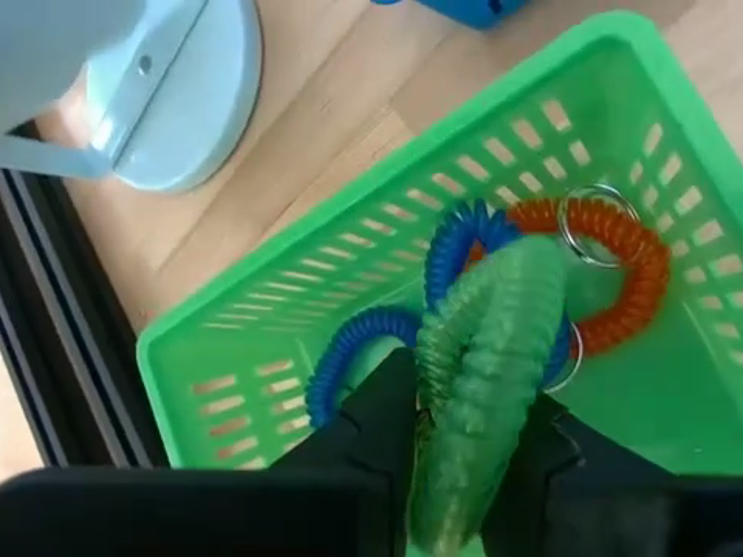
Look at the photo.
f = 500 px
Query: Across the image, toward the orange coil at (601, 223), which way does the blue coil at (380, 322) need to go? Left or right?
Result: right
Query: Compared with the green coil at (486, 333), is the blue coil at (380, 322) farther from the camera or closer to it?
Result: farther
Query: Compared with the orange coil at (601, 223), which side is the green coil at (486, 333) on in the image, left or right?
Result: left
